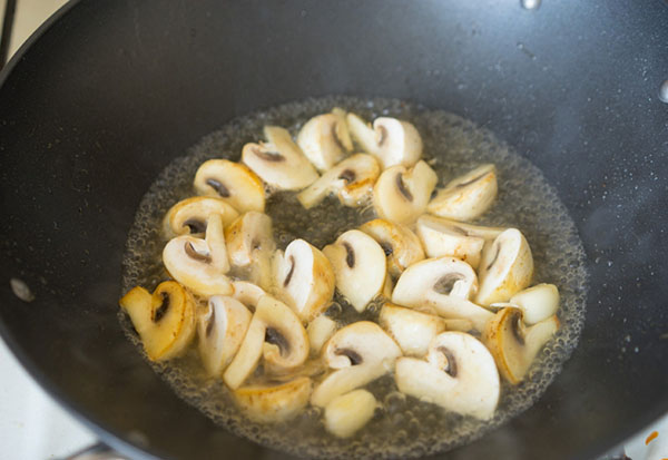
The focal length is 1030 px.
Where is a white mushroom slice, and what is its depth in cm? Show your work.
Location: (453, 375)
Endpoints: (396, 362), (499, 387)
Apparent size = sqrt((499 - 396)**2 + (387 - 362)**2) = 106 px
Actual size ~ 4.2 cm
Depth = focal length * actual size / apparent size = 1030 * 4.2 / 106 = 40.8 cm
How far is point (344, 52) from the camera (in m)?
0.505
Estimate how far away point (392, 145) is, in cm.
49.4
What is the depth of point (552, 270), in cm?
46.1
